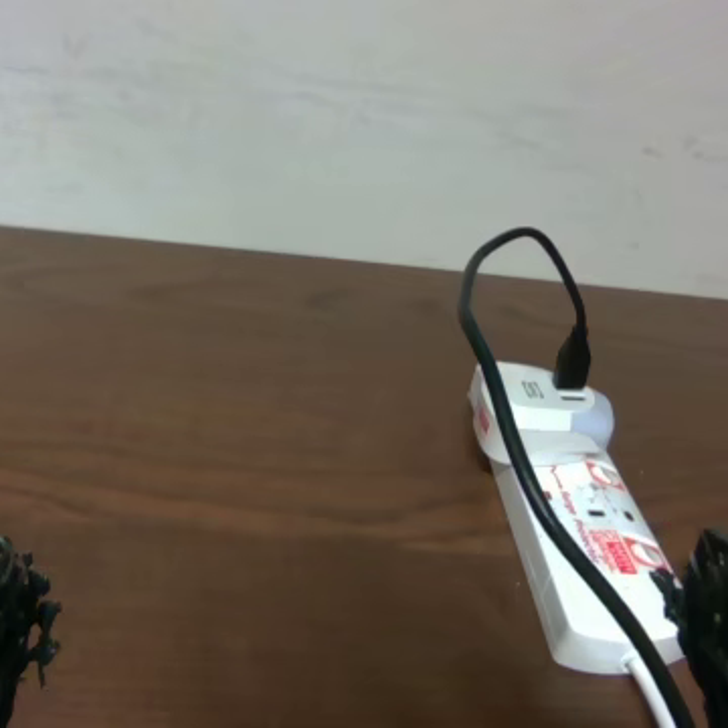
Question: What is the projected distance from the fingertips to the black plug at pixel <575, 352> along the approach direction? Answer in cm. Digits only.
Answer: 24.5

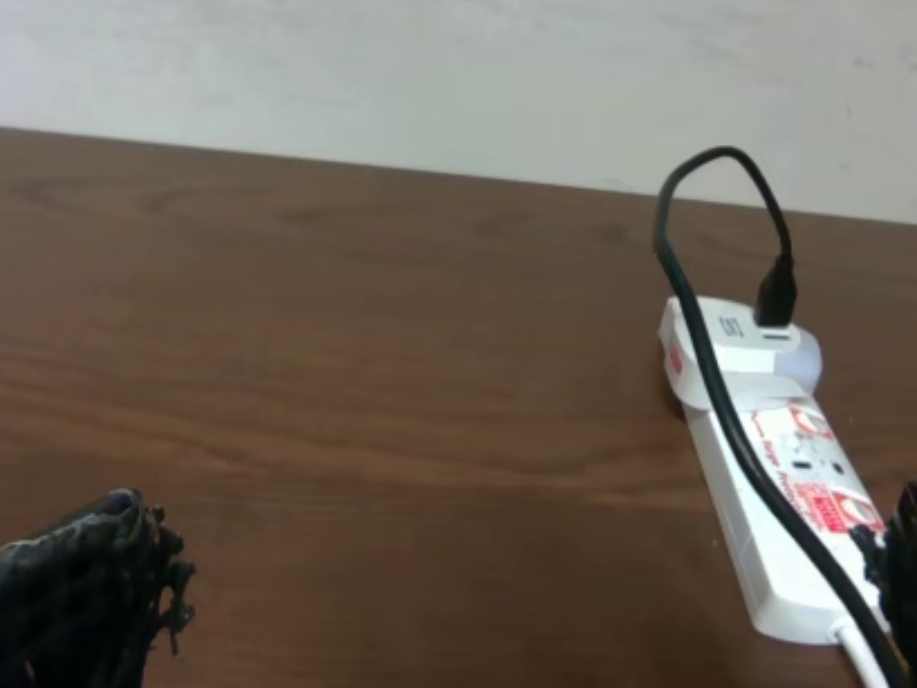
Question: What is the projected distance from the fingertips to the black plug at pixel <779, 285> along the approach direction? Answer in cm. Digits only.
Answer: 25.0

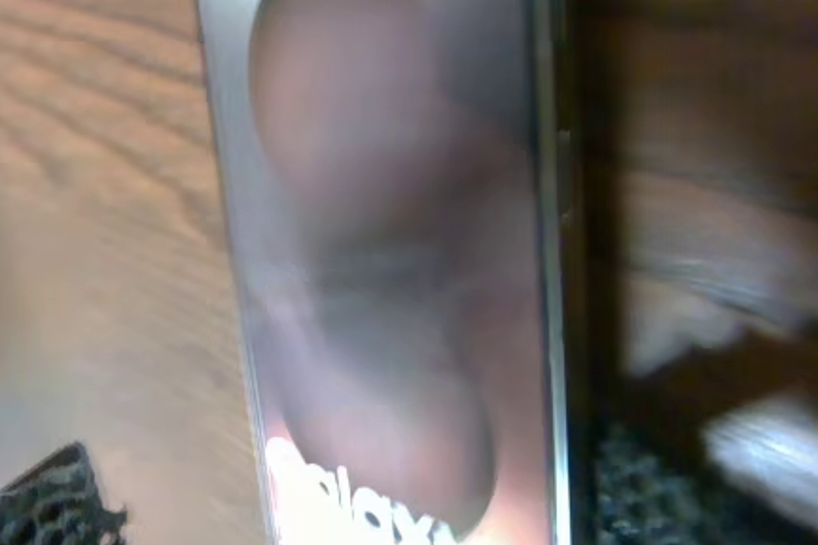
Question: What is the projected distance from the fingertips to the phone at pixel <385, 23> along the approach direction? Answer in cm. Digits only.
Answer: 2.1

